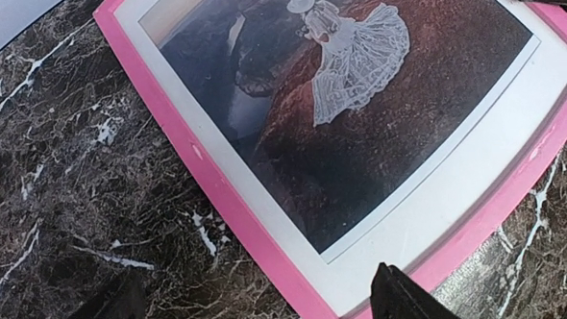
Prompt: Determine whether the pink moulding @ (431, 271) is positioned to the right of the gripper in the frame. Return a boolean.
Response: True

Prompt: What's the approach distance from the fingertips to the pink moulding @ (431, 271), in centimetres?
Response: 6.8

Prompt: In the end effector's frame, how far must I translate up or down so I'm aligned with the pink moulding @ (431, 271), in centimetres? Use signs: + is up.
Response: -9.2

